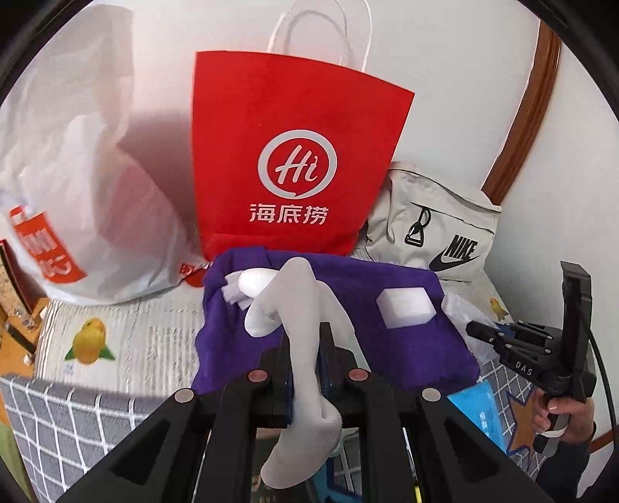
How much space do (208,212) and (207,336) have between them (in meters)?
0.14

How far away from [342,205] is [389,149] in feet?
0.30

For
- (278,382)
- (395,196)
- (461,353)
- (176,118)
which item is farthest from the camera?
(395,196)

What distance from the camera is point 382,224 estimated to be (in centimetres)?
36.3

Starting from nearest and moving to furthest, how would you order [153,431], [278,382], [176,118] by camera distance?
1. [153,431]
2. [278,382]
3. [176,118]

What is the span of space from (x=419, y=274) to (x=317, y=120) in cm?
28.2

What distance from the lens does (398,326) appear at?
0.31m

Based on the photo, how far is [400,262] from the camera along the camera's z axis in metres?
0.36

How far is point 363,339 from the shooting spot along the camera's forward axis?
290 millimetres

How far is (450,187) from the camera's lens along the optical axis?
327 mm

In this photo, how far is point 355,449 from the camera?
0.643 feet

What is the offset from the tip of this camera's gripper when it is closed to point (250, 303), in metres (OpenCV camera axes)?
(-0.066, 0.006, 0.146)

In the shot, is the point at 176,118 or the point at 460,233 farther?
the point at 460,233

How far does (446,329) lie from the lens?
310 millimetres

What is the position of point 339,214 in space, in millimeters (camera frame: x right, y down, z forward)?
(45, -70, 302)

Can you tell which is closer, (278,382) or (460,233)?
(278,382)

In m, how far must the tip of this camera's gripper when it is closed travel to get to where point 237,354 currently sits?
0.14

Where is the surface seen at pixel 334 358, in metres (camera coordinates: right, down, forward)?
(0.012, 0.036, 0.090)

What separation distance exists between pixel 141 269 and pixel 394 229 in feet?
1.16

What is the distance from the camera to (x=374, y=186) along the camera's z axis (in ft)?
0.91

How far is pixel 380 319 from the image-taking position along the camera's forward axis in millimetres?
318

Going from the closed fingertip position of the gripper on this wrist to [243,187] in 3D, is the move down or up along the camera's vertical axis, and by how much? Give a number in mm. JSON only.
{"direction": "up", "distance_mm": 125}

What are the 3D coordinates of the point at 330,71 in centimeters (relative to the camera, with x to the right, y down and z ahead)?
(2.3, -18.4, 16.3)

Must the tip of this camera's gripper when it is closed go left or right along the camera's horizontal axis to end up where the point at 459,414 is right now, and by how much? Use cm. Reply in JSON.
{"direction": "right", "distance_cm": 4.9}

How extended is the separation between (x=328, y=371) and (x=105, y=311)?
30.7 cm

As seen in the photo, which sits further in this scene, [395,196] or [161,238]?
[395,196]
